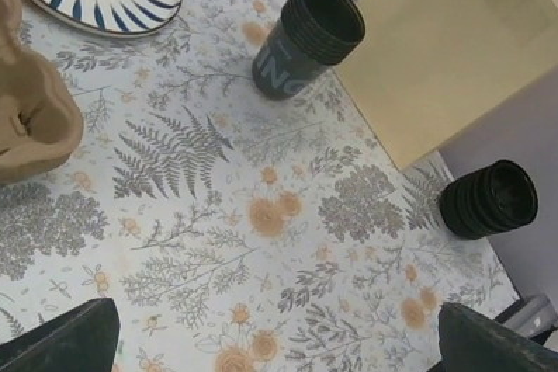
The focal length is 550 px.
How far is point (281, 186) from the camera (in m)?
0.630
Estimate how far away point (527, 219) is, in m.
0.707
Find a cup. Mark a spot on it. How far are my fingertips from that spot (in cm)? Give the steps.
Where the fingertips would meet: pixel (276, 313), depth ≈ 14.9 cm
Cup: pixel (318, 30), depth ≈ 58.7 cm
Forward = object depth - fingertip depth = 58.7 - 14.9 = 43.8 cm
Right of the fingertips ≈ 4.1 cm
Down from the fingertips ≈ -24.9 cm
Straight-line distance = sqrt(forward^2 + right^2 + down^2) = sqrt(43.8^2 + 4.1^2 + (-24.9)^2) = 50.5 cm
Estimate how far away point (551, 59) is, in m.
0.596
